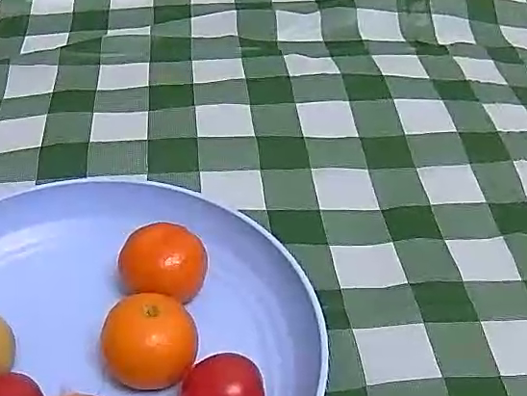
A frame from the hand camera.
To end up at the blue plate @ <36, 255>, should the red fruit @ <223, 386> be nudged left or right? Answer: left
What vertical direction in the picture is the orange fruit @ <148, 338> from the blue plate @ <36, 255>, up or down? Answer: down
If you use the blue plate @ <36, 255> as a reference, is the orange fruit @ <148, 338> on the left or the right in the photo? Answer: right
